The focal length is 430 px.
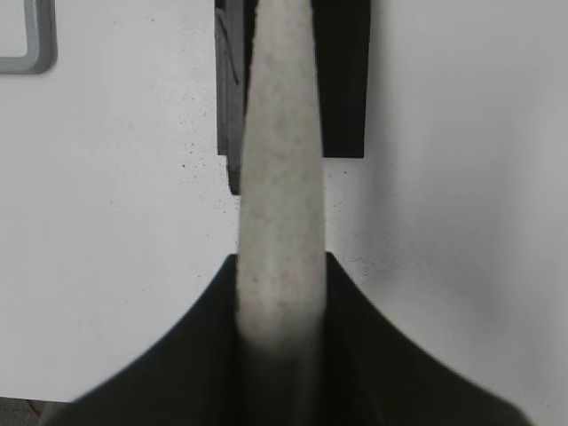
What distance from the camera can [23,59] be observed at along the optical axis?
0.769 ft

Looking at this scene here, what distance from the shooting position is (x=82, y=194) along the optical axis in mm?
254

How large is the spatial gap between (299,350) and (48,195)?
0.221 m

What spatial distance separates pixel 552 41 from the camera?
226 millimetres

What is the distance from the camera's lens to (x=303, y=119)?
0.092 meters

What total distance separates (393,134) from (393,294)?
0.093 m

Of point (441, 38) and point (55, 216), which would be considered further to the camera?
point (55, 216)

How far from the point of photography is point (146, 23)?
9.23 inches

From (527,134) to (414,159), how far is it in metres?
0.060

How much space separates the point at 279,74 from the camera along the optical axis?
9.1cm

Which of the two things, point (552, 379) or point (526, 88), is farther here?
point (552, 379)

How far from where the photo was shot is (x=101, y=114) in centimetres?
24.5

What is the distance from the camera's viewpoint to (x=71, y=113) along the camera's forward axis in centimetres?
24.6

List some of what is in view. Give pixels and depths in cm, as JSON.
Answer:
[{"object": "stand", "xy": [345, 80], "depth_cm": 23.1}, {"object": "board", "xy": [27, 55], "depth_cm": 23.4}]

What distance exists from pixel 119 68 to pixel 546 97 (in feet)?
0.750

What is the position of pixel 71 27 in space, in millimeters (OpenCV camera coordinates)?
(-116, -91, 237)

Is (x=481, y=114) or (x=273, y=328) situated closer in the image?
(x=273, y=328)

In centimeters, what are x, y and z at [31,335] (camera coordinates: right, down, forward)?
(-15.8, 8.7, 27.3)
